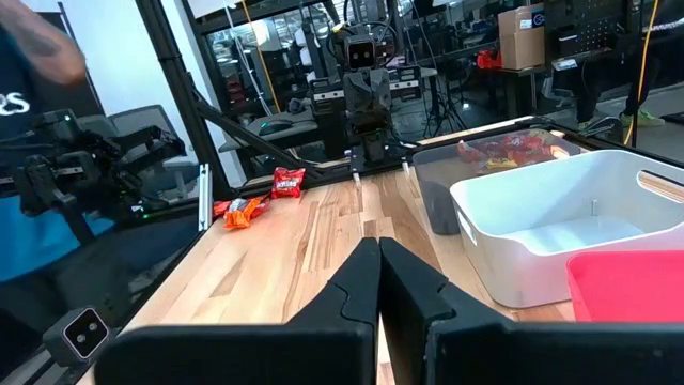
viewer distance to the spot at (x=142, y=72) (metres) = 2.98
the spot at (x=254, y=251) ↔ the spot at (x=586, y=82) distance (metres) = 3.14
how much farther the spot at (x=586, y=82) is than the spot at (x=472, y=242) (metres) = 2.39
depth at the spot at (x=254, y=251) (metres) = 0.55
measured distance the spot at (x=238, y=128) to the spot at (x=472, y=242) (metres) = 0.56
estimated depth of the spot at (x=238, y=128) (metres) = 0.74
